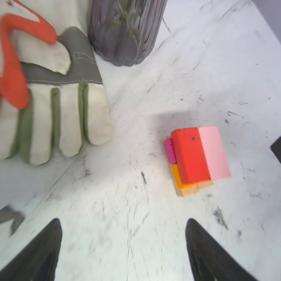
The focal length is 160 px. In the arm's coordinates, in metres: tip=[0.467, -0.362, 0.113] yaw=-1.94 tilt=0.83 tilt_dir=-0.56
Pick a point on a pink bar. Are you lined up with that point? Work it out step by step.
Pink bar: pixel (214, 153)
Spot straight below the gripper: (106, 215)
Gap right in the image ≈ 0.121 m
Gap up in the image ≈ 0.062 m
Image right, in the arm's axes = (cos(yaw), sin(yaw)) = (cos(-1.94), sin(-1.94)) = (-0.361, -0.933)
Image up, in the arm's axes = (-sin(yaw), cos(yaw)) = (0.933, -0.361)
Move = gap right × image right + gap up × image up = 0.121 × (-0.361, -0.933) + 0.062 × (0.933, -0.361) = (0.014, -0.135) m
Goal = tip + move = (0.467, -0.362) + (0.014, -0.135) = (0.481, -0.497) m
Length of the move = √(0.014² + (-0.135)²) = 0.136 m
Lined up (within 0.02 m)? 0.136 ≥ 0.02, so no
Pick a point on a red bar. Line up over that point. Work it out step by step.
Red bar: pixel (190, 156)
Spot straight below the gripper: (106, 215)
Gap right in the image ≈ 0.089 m
Gap up in the image ≈ 0.058 m
Image right, in the arm's axes = (cos(yaw), sin(yaw)) = (cos(-1.94), sin(-1.94)) = (-0.361, -0.933)
Image up, in the arm's axes = (-sin(yaw), cos(yaw)) = (0.933, -0.361)
Move = gap right × image right + gap up × image up = 0.089 × (-0.361, -0.933) + 0.058 × (0.933, -0.361) = (0.022, -0.104) m
Goal = tip + move = (0.467, -0.362) + (0.022, -0.104) = (0.489, -0.466) m
Length of the move = √(0.022² + (-0.104)²) = 0.106 m
Already lined up (within 0.02 m)? 0.106 ≥ 0.02, so no
